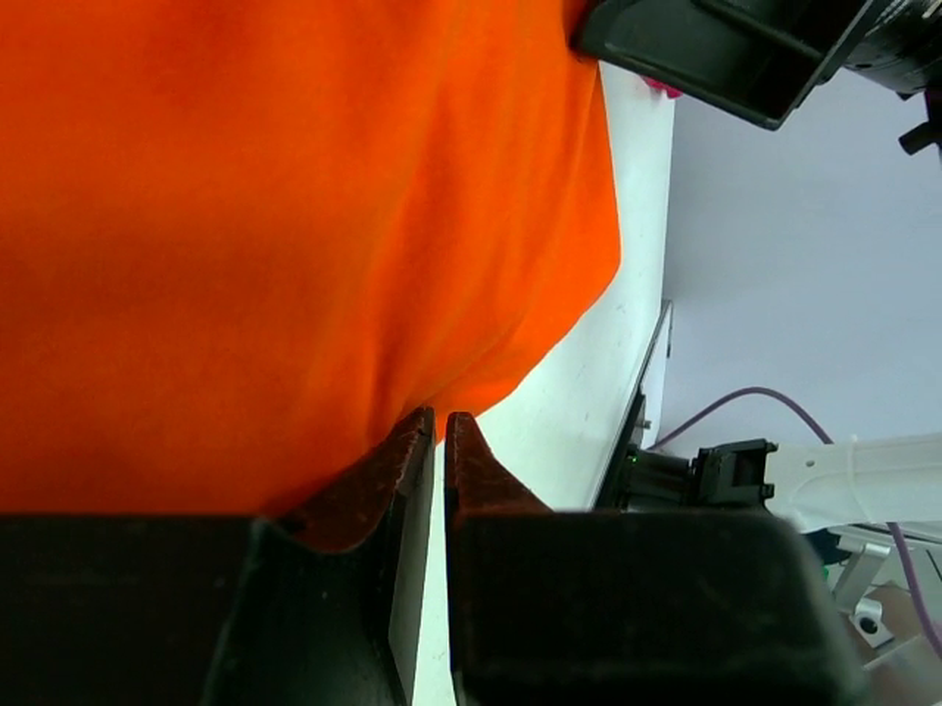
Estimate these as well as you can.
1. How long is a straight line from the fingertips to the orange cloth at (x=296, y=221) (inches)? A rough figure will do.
3 inches
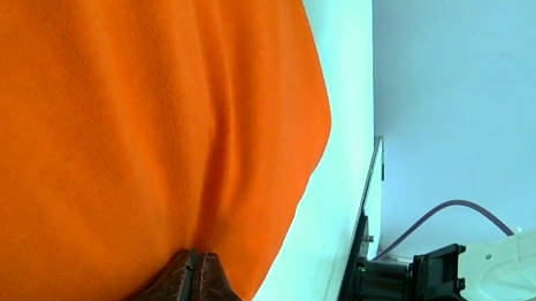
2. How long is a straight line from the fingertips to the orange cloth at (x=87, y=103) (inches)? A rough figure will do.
3 inches
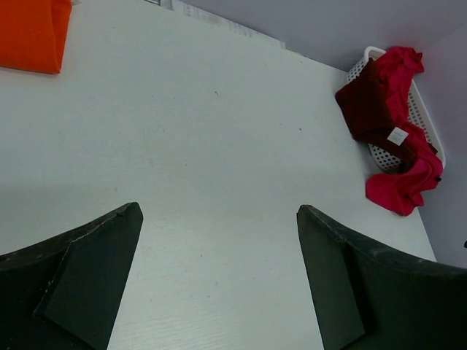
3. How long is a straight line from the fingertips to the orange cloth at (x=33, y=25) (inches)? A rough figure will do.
15 inches
